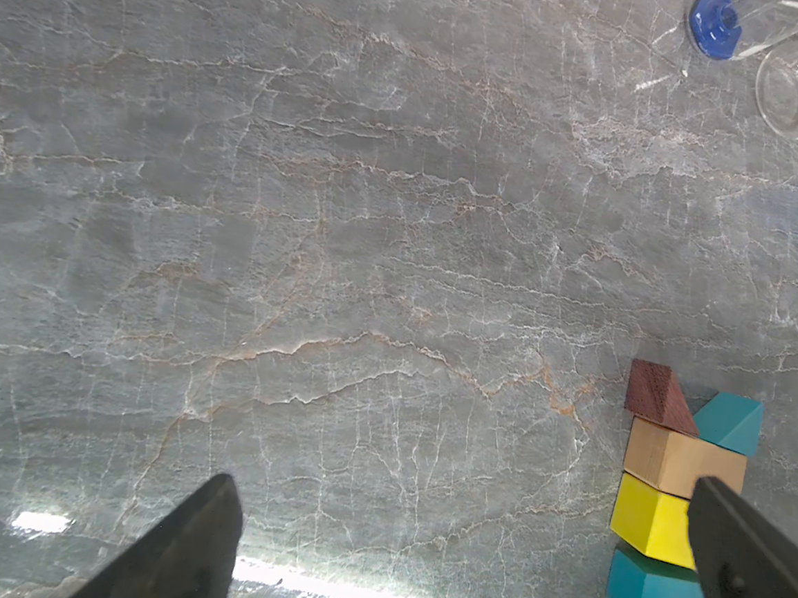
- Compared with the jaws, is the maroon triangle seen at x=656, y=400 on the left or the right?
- My answer: right.
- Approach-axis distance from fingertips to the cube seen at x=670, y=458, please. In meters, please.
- 0.106 m along the approach axis.
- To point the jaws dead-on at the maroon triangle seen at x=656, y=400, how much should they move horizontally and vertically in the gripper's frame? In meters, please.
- It's 0.107 m to the right and 0.097 m down in the gripper's frame.
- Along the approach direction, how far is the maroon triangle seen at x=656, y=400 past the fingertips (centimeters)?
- Roughly 12.4 cm.
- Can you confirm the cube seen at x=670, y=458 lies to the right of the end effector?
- Yes
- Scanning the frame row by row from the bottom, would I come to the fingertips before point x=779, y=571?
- No.
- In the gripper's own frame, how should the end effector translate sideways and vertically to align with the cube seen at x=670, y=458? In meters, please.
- To line the gripper up with the cube seen at x=670, y=458 in its own frame, it should move 0.111 m to the right and 0.117 m down.
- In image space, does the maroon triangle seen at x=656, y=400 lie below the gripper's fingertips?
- No.
